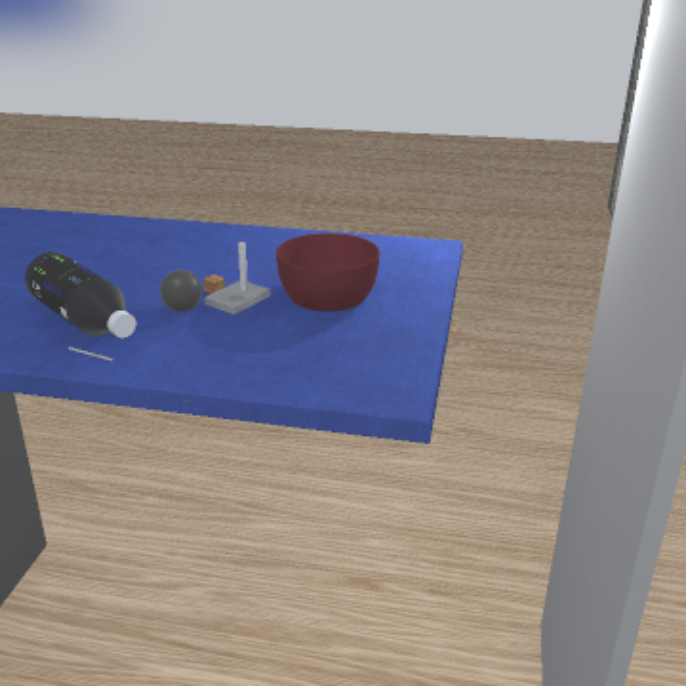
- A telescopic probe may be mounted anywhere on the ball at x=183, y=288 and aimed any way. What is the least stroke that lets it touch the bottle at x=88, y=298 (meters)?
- Around 0.051 metres.
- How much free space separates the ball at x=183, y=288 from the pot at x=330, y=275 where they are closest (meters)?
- Around 0.103 metres.
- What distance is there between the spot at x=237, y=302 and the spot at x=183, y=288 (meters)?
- Around 0.076 metres.
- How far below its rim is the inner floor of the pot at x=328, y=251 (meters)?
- Around 0.057 metres.
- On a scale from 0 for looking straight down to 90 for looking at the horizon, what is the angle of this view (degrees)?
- Around 62°.
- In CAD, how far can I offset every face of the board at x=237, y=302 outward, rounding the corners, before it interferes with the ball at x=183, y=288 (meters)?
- Around 0.010 metres.
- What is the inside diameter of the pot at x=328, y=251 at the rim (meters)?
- Around 0.135 metres.
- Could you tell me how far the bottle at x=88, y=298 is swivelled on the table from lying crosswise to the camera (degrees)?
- Around 47°.
